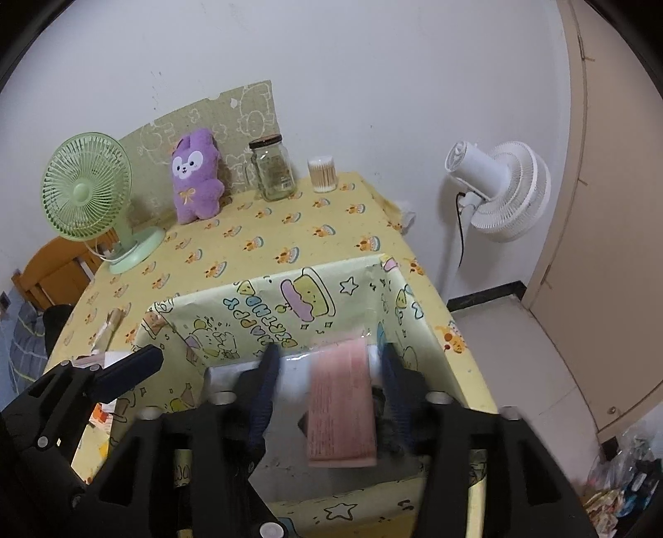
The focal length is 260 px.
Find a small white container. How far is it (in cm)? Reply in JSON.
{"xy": [321, 166], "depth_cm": 49.1}
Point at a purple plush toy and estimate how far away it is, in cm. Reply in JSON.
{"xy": [197, 187], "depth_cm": 48.4}
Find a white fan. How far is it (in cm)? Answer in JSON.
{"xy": [507, 180], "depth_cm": 46.8}
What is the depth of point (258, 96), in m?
0.464
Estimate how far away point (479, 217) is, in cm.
56.2
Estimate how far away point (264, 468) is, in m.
0.153
